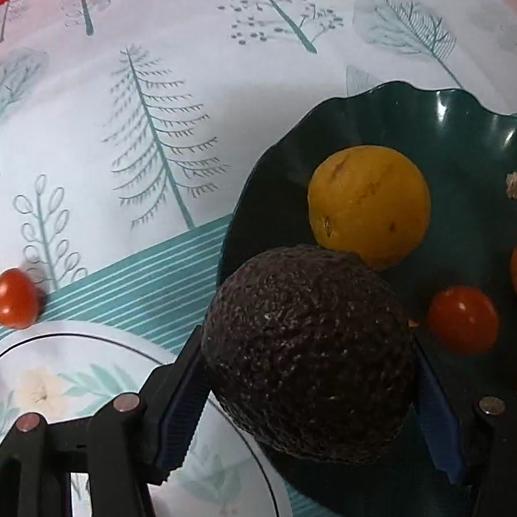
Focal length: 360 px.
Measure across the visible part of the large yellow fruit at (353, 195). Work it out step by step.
Real size ≈ 5.3 cm
Edges: (311, 177), (428, 228)
Size in the image = √((428 − 311)² + (228 − 177)²) = 128 px
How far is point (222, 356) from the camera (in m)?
0.082
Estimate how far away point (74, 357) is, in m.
0.143
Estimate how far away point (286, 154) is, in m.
0.160
